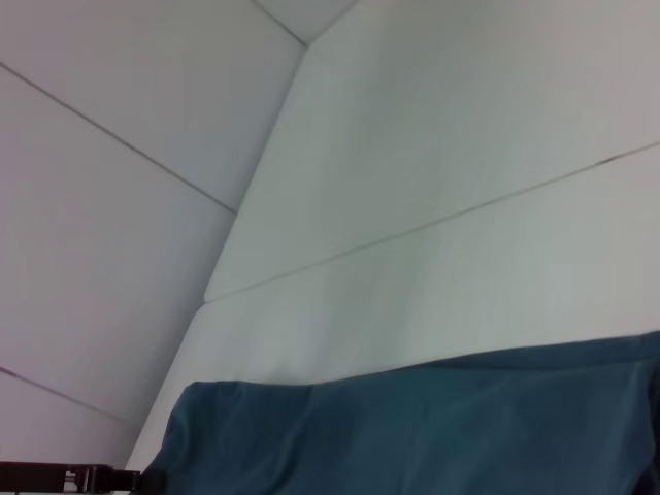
### Report the depth value at pixel (130, 43).
Its depth is about 105.9cm.

### What is the distance between the camera and pixel (143, 190)?
It's roughly 104.2cm from the lens.

### Estimate the distance that separates pixel (112, 23) and pixel (183, 39).
12.4cm

### What is the Euclidean distance between pixel (197, 191) and pixel (143, 190)?
Roughly 9.5cm in a straight line.

### Estimate the camera's range to pixel (112, 23).
Estimated at 104.6cm.

### Could you tell me how far apart pixel (605, 306) and pixel (130, 43) really are?
I'd say 92.7cm.

### what depth is pixel (605, 306) at
Around 38.8cm.

### So how far away from us is pixel (151, 89) in this picture?
Looks like 107.1cm.

